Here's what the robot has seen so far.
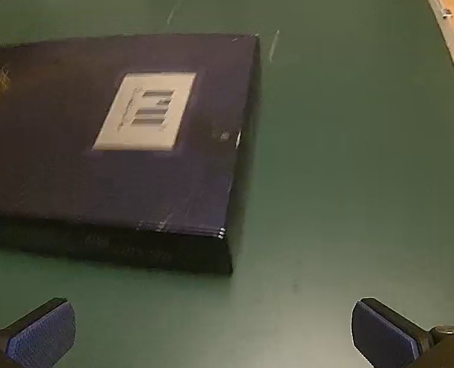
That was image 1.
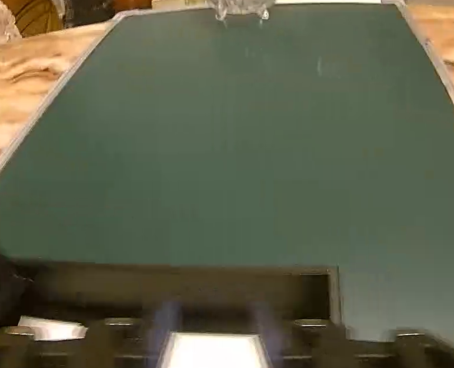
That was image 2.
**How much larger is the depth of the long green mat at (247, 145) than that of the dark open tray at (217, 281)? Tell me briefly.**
7.6 in, approximately.

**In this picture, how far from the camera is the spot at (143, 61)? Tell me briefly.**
Depth: 26.3 in.

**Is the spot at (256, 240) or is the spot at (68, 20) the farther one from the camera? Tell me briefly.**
Farther: the spot at (68, 20)

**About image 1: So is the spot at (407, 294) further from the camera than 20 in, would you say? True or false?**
False

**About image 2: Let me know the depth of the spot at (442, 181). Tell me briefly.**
15.4 in from the camera.

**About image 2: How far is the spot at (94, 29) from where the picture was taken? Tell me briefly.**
Its depth is about 34.7 in.

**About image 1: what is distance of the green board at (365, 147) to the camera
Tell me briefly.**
Estimated at 11.7 in.

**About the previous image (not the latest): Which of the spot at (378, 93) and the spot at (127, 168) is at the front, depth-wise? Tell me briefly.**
The spot at (127, 168), I think.

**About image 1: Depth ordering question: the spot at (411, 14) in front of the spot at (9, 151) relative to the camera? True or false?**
False

